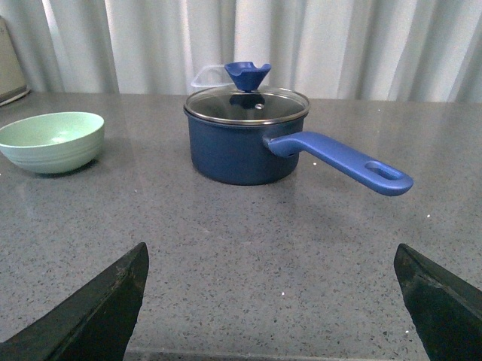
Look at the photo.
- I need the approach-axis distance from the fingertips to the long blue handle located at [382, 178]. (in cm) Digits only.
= 12.0
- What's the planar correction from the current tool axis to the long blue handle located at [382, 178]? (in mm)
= 97 to the right, then 38 down
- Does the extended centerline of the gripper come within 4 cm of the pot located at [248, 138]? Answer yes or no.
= no
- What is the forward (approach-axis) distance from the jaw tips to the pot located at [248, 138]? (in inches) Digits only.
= 10.2
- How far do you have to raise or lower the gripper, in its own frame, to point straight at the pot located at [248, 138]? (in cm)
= 6.2 down
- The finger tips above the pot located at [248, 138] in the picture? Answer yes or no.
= no
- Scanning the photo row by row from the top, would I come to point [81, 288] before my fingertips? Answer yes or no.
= no
